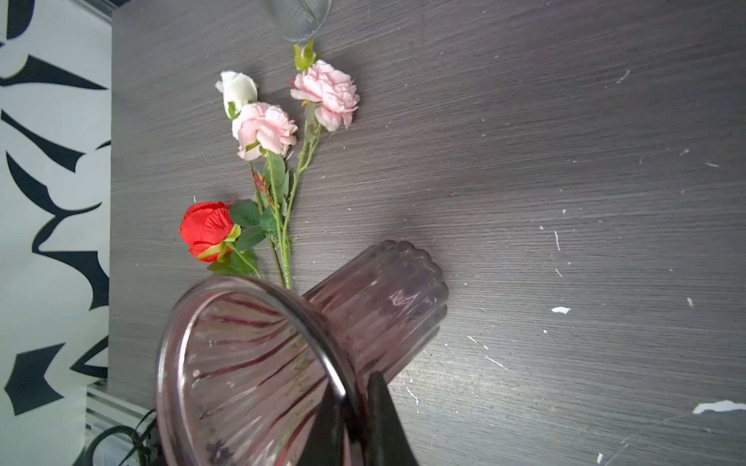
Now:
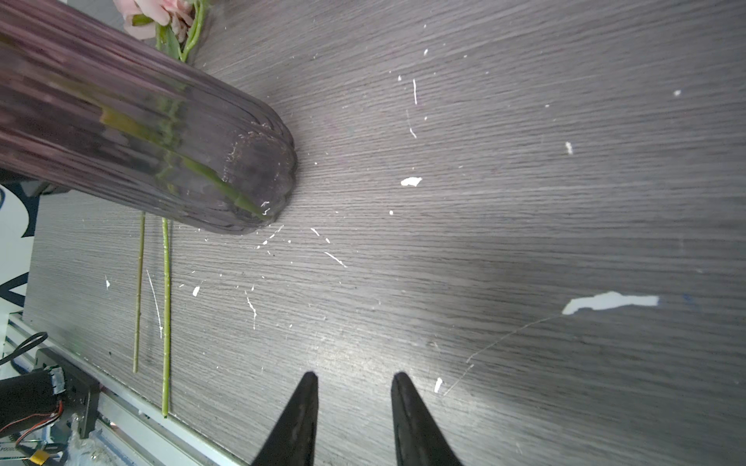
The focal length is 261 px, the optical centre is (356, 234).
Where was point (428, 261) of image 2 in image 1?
[582, 370]
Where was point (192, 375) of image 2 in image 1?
hidden
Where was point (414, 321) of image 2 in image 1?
[575, 413]
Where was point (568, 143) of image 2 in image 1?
[689, 299]
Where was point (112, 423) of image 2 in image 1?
out of view
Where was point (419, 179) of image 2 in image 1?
[567, 309]
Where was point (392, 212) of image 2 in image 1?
[546, 331]
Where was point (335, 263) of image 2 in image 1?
[496, 365]
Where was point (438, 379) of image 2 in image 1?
[599, 454]
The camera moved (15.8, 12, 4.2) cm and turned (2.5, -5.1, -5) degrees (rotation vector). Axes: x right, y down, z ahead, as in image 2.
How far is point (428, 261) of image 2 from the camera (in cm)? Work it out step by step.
Same point in image 1: (582, 370)
Lens distortion: small, but non-square pixels can throw off triangulation
Depth by eye ~ 15.9 cm
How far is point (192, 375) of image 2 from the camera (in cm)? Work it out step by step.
Same point in image 1: hidden, so can't triangulate
Depth by eye ~ 25.0 cm
